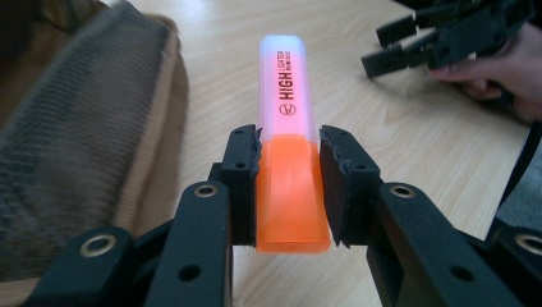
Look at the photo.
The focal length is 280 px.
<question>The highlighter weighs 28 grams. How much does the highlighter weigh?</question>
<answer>The highlighter weighs 28 grams.</answer>
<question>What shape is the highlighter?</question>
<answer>Long, flat and roughly rectangular</answer>
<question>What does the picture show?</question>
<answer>A black gripper holds an orange and pink highlighter above a light wooden table, with a dark mesh item with brown edging on the left and a hand with a black device at the upper right.</answer>
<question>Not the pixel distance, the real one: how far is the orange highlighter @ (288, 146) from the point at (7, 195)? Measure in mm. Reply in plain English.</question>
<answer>Best guess: 107 millimetres.</answer>
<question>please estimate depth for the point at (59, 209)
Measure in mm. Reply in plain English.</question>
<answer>I'd estimate 106 millimetres.</answer>
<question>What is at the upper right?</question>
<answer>It is a person's hand with a black mechanical device.</answer>
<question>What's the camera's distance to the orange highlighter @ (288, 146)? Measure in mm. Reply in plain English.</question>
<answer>Estimated at 113 millimetres.</answer>
